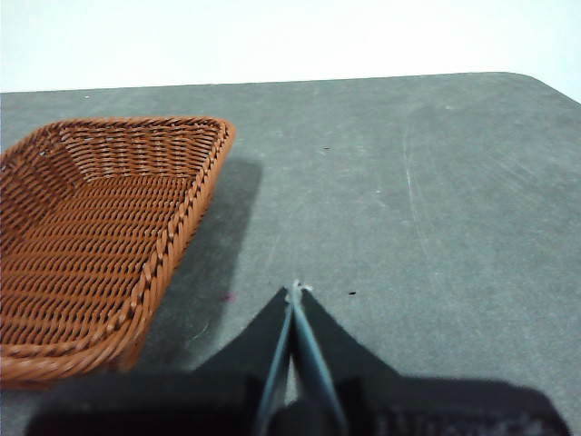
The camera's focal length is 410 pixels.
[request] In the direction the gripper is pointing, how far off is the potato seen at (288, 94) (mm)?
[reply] Not in view
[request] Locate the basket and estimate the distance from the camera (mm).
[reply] (101, 246), 322 mm
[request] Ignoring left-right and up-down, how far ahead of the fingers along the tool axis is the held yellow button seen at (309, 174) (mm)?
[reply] No held yellow button visible
